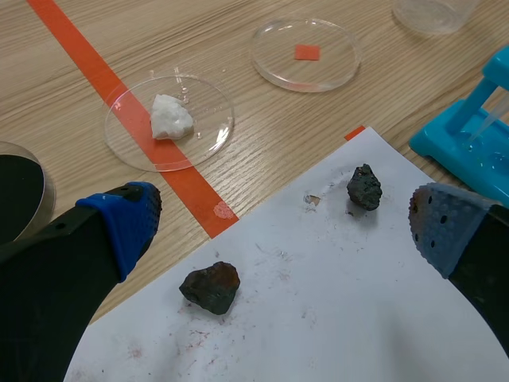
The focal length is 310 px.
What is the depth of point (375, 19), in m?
0.292
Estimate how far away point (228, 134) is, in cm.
21.7
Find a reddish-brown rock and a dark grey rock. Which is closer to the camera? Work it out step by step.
Reddish-brown rock: pixel (211, 287), depth ≈ 14.9 cm
Dark grey rock: pixel (365, 187), depth ≈ 17.9 cm
Depths: 14.9 < 17.9
Closer: reddish-brown rock
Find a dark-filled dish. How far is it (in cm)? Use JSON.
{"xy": [50, 192], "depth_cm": 18.9}
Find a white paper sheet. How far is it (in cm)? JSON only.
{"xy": [334, 319], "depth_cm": 15.8}
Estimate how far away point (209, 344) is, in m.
0.151
